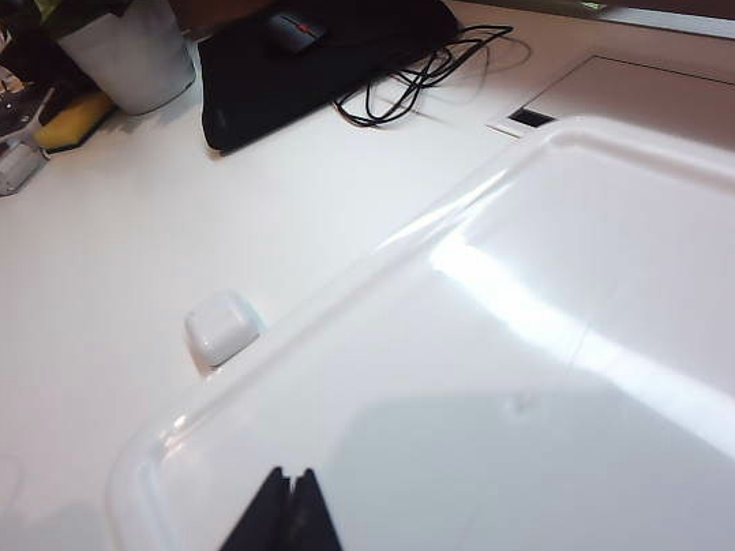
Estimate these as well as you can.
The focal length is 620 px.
How far from the spot at column 90, row 464 is the spot at column 636, row 272?
1: 30.0in
2: 13.7in
3: 6.2in
Answer: 2
How far from the spot at column 187, row 510 is the spot at column 494, row 111?
1: 14.9in
2: 69.2in
3: 32.1in
4: 149.1in
Answer: 1
How far from the spot at column 397, row 107 is the spot at column 604, row 527?
1: 26.7in
2: 16.7in
Answer: 2
which is deeper the spot at column 494, row 111 or the spot at column 636, row 272
1: the spot at column 636, row 272
2: the spot at column 494, row 111
Answer: 2
Camera-to-spot at column 535, row 476 range?
1: 11.1in
2: 5.1in
3: 24.1in
Answer: 1
how far away is the spot at column 90, row 464 from the camera in this shot
1: 31.9in
2: 7.6in
3: 15.6in
Answer: 3
